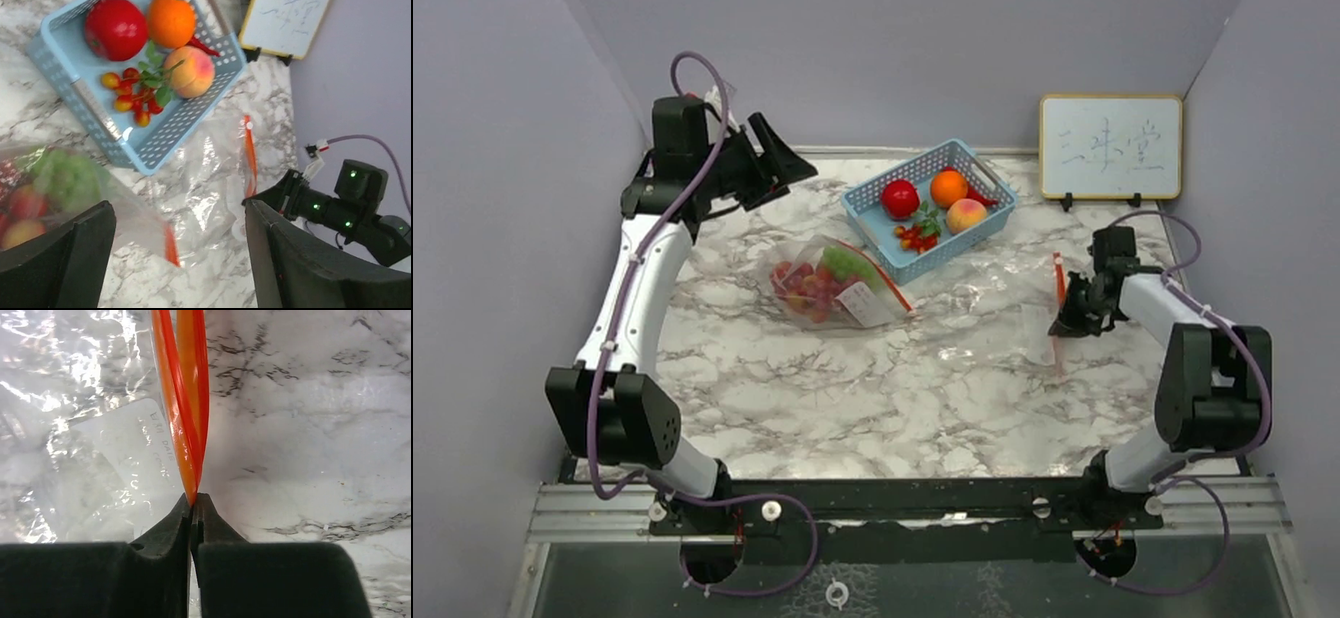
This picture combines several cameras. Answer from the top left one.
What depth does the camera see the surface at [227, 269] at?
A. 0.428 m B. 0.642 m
B.
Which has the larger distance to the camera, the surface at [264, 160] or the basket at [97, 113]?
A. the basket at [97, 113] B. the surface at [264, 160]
B.
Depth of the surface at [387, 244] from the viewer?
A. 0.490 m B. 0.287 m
A.
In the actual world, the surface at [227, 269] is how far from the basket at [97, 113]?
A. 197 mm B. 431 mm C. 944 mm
B.
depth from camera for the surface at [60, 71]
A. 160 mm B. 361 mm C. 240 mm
B.
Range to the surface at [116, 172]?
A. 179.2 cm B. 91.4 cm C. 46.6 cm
C.
